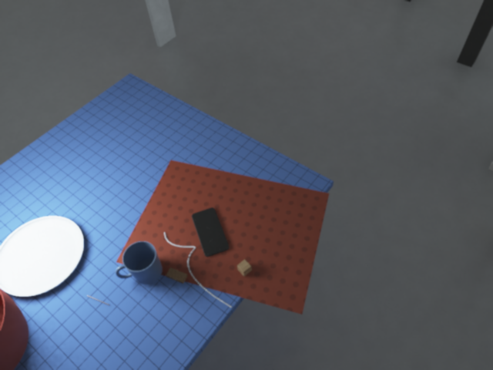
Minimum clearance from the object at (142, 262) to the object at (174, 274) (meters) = 0.017
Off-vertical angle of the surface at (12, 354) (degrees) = 9
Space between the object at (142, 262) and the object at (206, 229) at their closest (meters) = 0.119
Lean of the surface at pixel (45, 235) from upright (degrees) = 90
